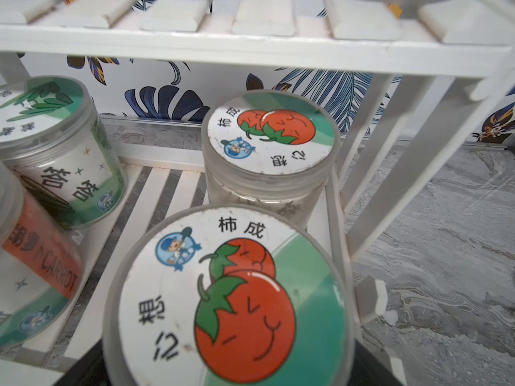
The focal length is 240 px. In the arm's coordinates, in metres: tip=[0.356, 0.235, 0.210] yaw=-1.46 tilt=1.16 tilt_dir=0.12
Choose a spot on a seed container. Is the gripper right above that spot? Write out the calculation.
Seed container: at (232, 318)
Going straight down, the gripper lands at: (231, 342)
Offset right in the image ≈ 0.001 m
Offset up in the image ≈ -0.003 m
Image right, in the arm's axes = (cos(yaw), sin(yaw)) = (cos(-1.46), sin(-1.46)) = (0.111, -0.994)
Image up, in the arm's axes = (-sin(yaw), cos(yaw)) = (0.994, 0.111)
Move = offset right × image right + offset up × image up = 0.001 × (0.111, -0.994) + (-0.003) × (0.994, 0.111) = (-0.003, -0.001) m
New position = tip + move = (0.356, 0.235) + (-0.003, -0.001) = (0.353, 0.234) m
Length of the move = √((-0.003)² + (-0.001)²) = 0.003 m
Lined up (within 0.02 m)? 0.003 < 0.02, so yes
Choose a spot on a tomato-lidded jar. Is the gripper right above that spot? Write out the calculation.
Tomato-lidded jar: at (268, 145)
Going straight down, the gripper lands at: (231, 342)
Offset right in the image ≈ 0.020 m
Offset up in the image ≈ 0.087 m
Image right, in the arm's axes = (cos(yaw), sin(yaw)) = (cos(-1.46), sin(-1.46)) = (0.111, -0.994)
Image up, in the arm's axes = (-sin(yaw), cos(yaw)) = (0.994, 0.111)
Move = offset right × image right + offset up × image up = 0.020 × (0.111, -0.994) + 0.087 × (0.994, 0.111) = (0.089, -0.010) m
New position = tip + move = (0.356, 0.235) + (0.089, -0.010) = (0.445, 0.225) m
Length of the move = √(0.089² + (-0.010)²) = 0.090 m
Lined up (within 0.02 m)? 0.090 ≥ 0.02, so no
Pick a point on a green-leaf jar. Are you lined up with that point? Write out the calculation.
Green-leaf jar: at (43, 145)
Going straight down, the gripper lands at: (231, 342)
Offset right in the image ≈ -0.119 m
Offset up in the image ≈ 0.100 m
Image right, in the arm's axes = (cos(yaw), sin(yaw)) = (cos(-1.46), sin(-1.46)) = (0.111, -0.994)
Image up, in the arm's axes = (-sin(yaw), cos(yaw)) = (0.994, 0.111)
Move = offset right × image right + offset up × image up = -0.119 × (0.111, -0.994) + 0.100 × (0.994, 0.111) = (0.086, 0.129) m
New position = tip + move = (0.356, 0.235) + (0.086, 0.129) = (0.442, 0.364) m
Length of the move = √(0.086² + 0.129²) = 0.155 m
Lined up (within 0.02 m)? 0.155 ≥ 0.02, so no
